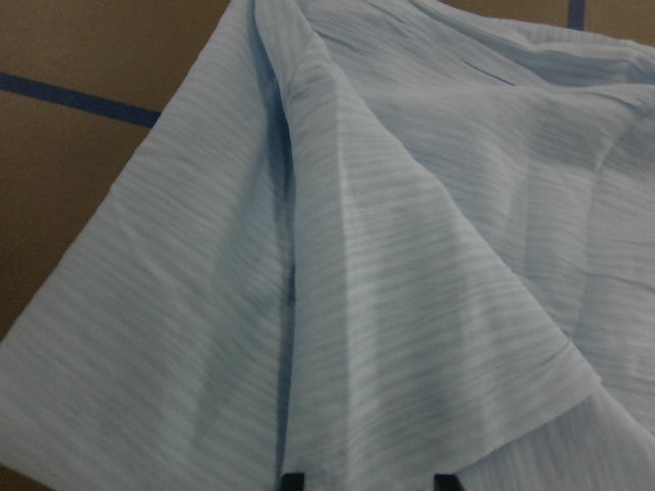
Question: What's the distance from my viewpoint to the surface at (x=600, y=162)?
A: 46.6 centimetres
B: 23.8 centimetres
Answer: B

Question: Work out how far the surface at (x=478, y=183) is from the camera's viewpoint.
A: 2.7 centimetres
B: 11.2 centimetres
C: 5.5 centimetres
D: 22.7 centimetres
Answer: D

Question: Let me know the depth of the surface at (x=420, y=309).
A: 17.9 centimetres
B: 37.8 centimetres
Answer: A

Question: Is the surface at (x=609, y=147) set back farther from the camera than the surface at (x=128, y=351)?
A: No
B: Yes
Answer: B

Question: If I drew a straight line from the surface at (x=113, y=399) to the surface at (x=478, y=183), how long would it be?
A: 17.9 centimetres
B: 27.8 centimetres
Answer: A

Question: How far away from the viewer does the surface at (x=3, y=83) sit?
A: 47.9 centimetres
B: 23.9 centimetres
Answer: B

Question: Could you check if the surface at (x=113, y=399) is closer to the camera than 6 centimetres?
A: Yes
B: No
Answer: B

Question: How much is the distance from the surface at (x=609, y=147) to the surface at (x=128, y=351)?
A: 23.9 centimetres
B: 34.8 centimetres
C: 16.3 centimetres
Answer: A

